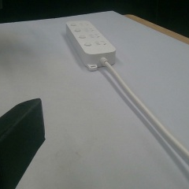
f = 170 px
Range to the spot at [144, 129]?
23.1 cm.
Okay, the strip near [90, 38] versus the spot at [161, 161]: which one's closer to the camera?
The spot at [161, 161].
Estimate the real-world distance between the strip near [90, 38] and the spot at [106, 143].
26.1 cm.
